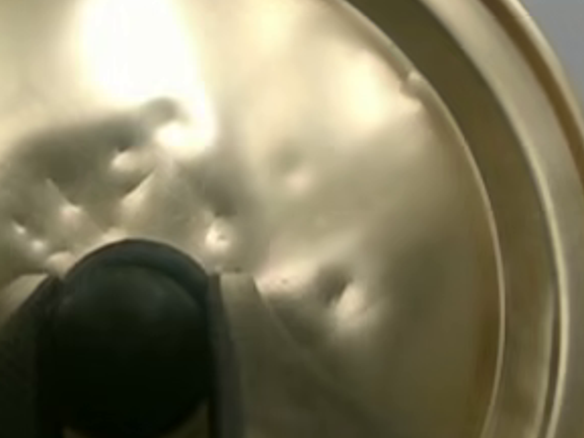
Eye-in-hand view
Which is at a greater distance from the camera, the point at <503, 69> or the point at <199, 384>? the point at <503, 69>
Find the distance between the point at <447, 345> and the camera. 5.9 in
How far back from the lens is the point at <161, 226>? 5.6 in
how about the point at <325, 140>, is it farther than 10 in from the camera no
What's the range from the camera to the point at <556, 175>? 5.7 in
